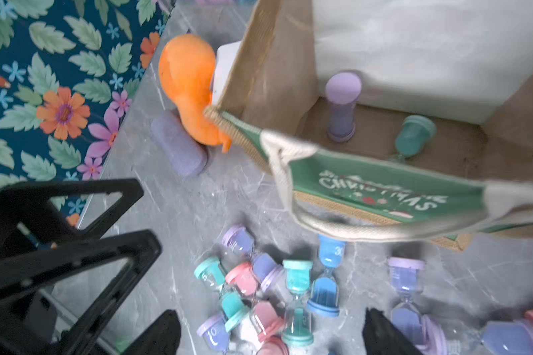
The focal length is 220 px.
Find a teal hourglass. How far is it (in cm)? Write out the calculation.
Pixel: (414, 135)
Opposite edges: (401, 128), (422, 147)
Size in the image = √((422 − 401)² + (147 − 128)²) = 28 px
True size ≈ 3.7 cm
Distance = focal length × true size / size in the image = 220 × 3.7 / 28 = 29.1 cm
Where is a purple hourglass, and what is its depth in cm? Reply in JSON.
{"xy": [343, 107], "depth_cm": 27.8}
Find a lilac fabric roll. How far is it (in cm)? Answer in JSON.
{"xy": [178, 145], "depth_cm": 42.0}
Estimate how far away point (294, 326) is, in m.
0.32
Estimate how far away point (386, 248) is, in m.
0.32
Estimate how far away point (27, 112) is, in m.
0.45
